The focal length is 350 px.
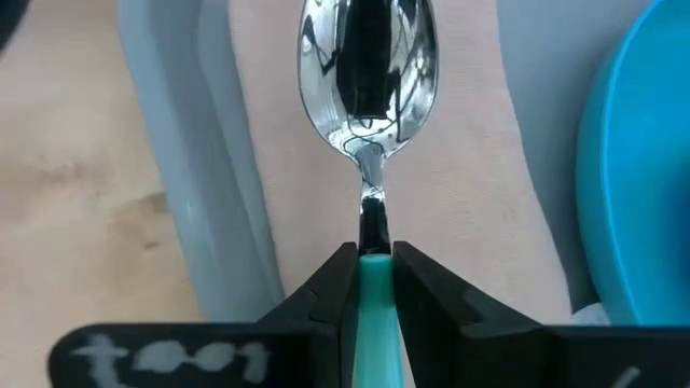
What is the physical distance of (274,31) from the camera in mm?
144

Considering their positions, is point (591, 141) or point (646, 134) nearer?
point (591, 141)

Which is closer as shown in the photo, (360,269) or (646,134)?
(360,269)

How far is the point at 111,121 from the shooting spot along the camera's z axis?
0.13m

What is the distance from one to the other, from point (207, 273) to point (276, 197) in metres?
0.04

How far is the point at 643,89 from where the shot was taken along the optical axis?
196 mm

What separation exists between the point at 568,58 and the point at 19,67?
0.25 metres

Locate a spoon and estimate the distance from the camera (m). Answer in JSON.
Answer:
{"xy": [367, 65], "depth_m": 0.096}

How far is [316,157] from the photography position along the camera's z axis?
0.14 metres

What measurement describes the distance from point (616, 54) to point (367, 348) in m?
0.17

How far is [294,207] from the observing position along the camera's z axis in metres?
0.14

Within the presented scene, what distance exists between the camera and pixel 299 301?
6.8 centimetres

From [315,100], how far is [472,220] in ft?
0.31

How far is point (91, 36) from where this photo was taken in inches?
5.06

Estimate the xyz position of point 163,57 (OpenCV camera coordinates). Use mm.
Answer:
(-64, -48, 120)

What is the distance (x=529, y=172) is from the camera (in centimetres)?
17.4

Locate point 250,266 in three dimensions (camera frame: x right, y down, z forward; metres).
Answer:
(-0.035, 0.026, 0.128)

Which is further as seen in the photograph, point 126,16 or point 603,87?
point 603,87
